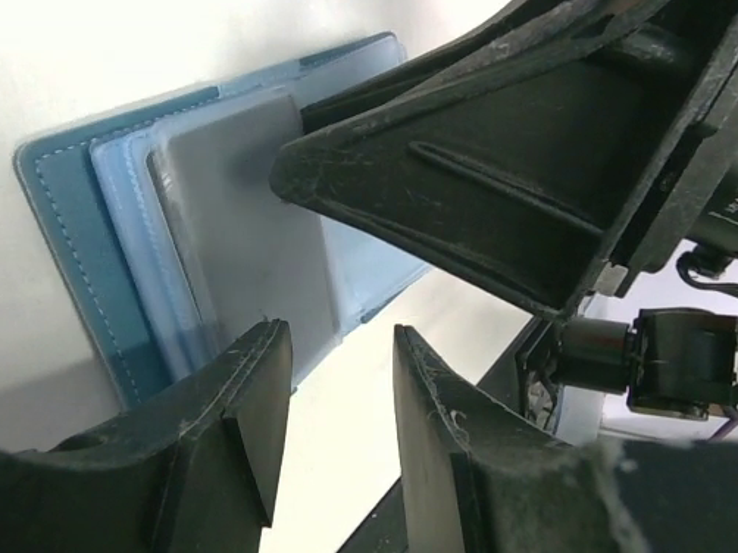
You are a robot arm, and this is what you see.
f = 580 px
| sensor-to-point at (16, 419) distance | 12 cm |
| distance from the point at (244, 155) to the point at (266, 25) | 5 cm |
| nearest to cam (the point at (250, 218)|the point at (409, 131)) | The point at (409, 131) |
